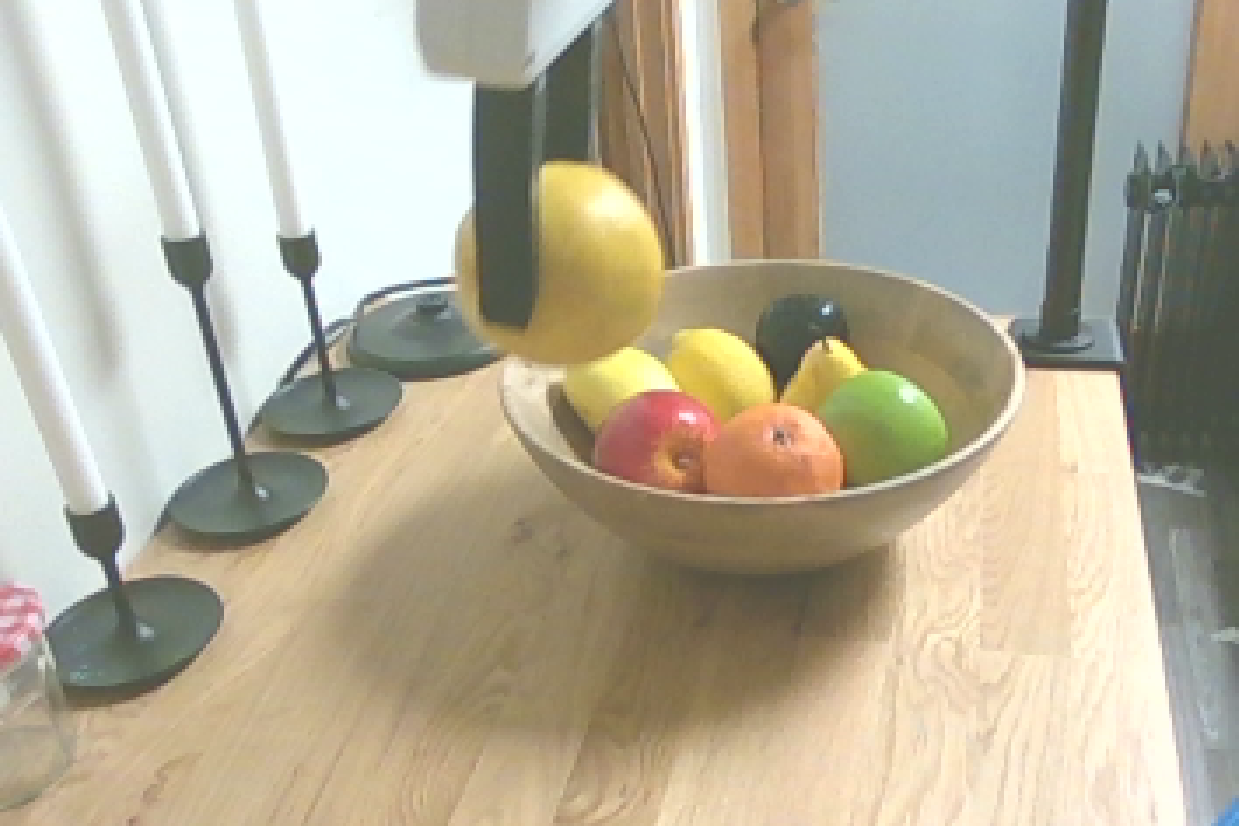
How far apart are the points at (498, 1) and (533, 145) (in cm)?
7.4
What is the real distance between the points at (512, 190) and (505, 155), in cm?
1.3
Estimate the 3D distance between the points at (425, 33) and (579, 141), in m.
0.151
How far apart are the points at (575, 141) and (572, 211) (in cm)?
2.9
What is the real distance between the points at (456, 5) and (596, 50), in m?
0.146
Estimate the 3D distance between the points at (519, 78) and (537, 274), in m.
0.076
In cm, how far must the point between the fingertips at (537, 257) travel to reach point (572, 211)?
3.5
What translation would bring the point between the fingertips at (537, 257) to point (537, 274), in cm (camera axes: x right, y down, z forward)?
0.4, 1.2, -4.3
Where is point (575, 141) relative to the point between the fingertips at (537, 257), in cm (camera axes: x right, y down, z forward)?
1.4, -4.8, 1.1
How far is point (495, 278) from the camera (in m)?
0.503
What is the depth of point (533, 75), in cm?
44.8
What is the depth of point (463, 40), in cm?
40.4
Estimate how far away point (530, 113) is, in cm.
45.9
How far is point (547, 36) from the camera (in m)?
0.422
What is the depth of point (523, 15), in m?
0.399
